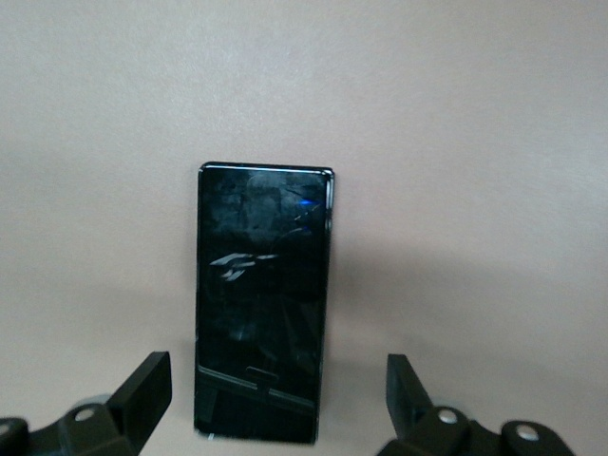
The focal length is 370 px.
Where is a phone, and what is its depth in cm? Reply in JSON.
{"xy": [264, 214], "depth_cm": 18.8}
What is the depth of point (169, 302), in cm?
21.1
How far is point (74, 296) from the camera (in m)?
0.211
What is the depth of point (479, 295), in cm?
21.0
